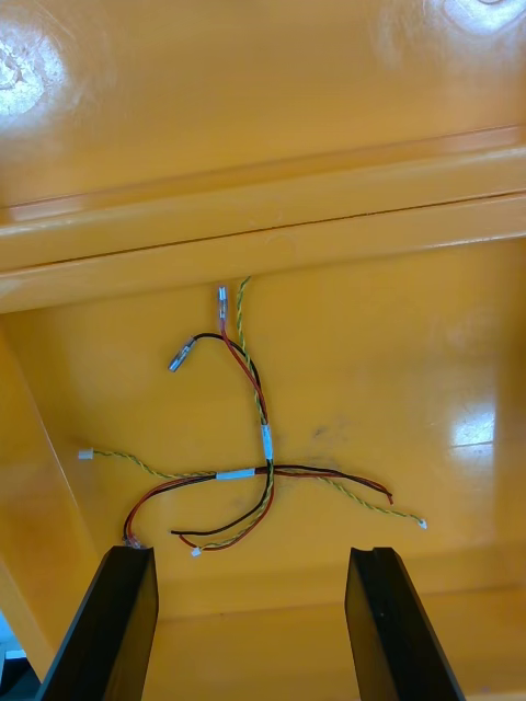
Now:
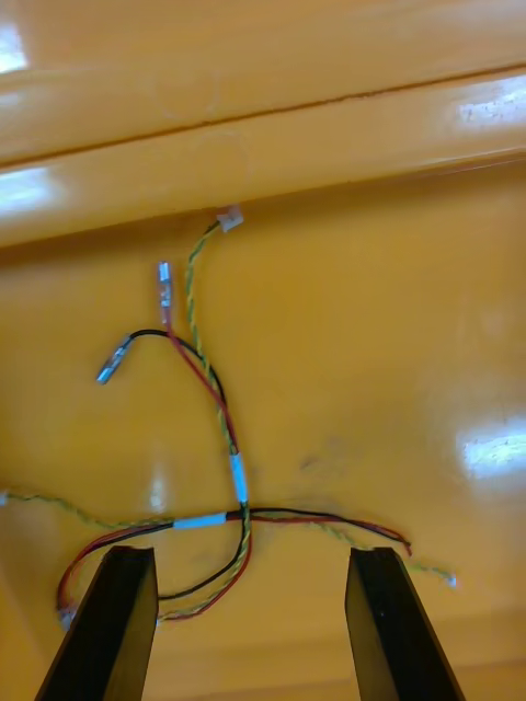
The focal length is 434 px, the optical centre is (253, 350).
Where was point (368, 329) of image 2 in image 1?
[365, 336]
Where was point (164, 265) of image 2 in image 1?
[223, 289]
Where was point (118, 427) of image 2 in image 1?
[180, 403]
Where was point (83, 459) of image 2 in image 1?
[152, 426]
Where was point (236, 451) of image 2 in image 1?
[266, 422]
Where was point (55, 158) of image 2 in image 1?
[187, 245]
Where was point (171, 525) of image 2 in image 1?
[214, 476]
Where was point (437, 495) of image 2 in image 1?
[413, 458]
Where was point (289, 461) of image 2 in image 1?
[304, 430]
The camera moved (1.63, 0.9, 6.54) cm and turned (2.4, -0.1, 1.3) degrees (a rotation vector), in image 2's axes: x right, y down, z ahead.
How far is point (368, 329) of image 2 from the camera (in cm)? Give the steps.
In image 1: (365, 336)
Lens distortion: small
Without the rotation = (365, 336) rotated by (-2.4, 0.1, -1.3) degrees = (366, 352)
Disparity in y = 352 - 329 = 23 px
Pixels from centre = 352 - 350 = 2 px
Depth = (focal length * move down - pixels from centre * move ahead) / disparity = (434 * 0.9 - 2 * 6.54) / 23 = (390.6 - 13.08) / 23 = 377.52 / 23 = 16.4 cm
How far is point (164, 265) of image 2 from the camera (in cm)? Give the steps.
In image 1: (223, 289)
Lens distortion: small
Without the rotation = (223, 289) rotated by (-2.4, 0.1, -1.3) degrees = (223, 308)
Disparity in x = 223 - 164 = 59 px
Pixels from centre = 223 - 253 = -30 px
Depth = (focal length * move right - pixels from centre * move ahead) / disparity = (434 * 1.63 - (-30) * 6.54) / 59 = (707.42 - (-196.2)) / 59 = 903.62 / 59 = 15.3 cm
